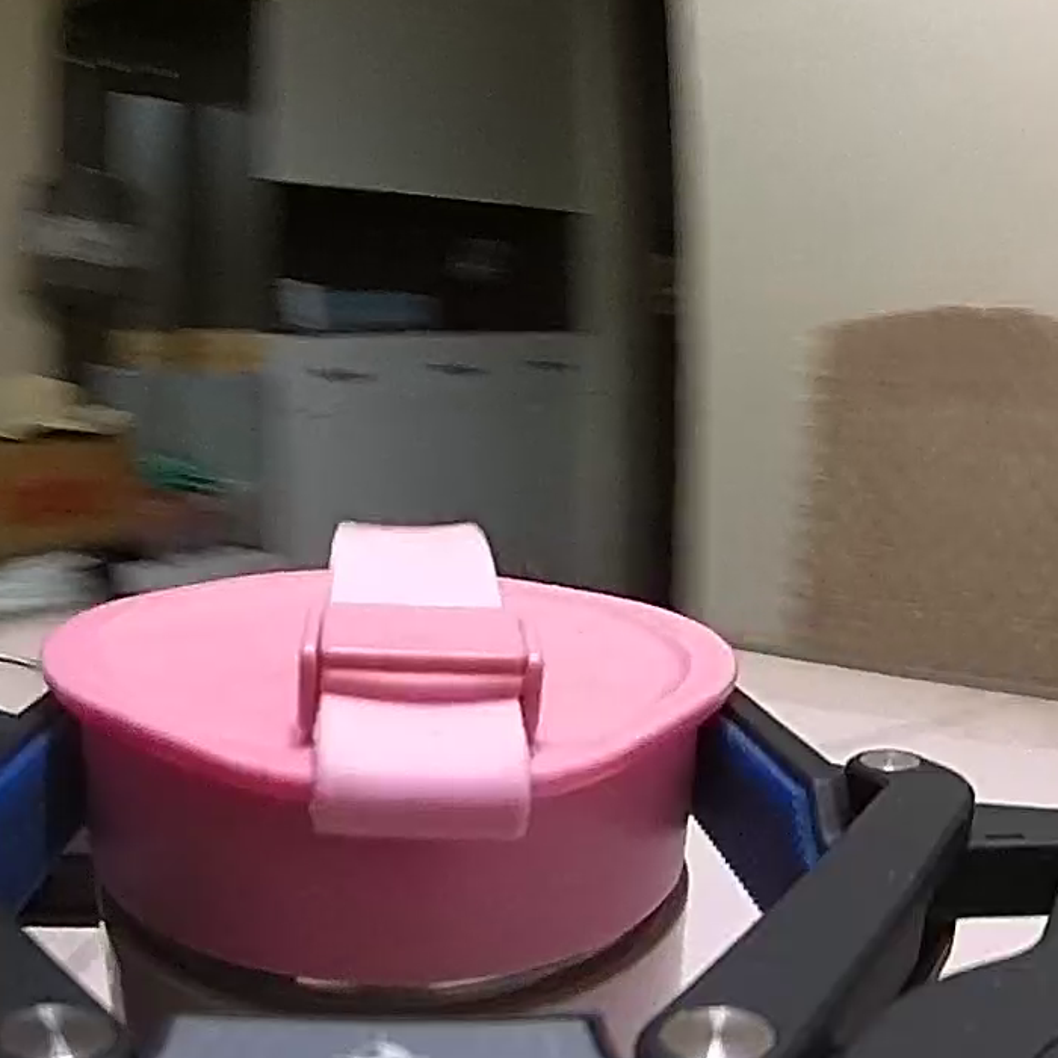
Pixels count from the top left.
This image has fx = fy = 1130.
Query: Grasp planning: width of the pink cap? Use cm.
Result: 6.8cm.
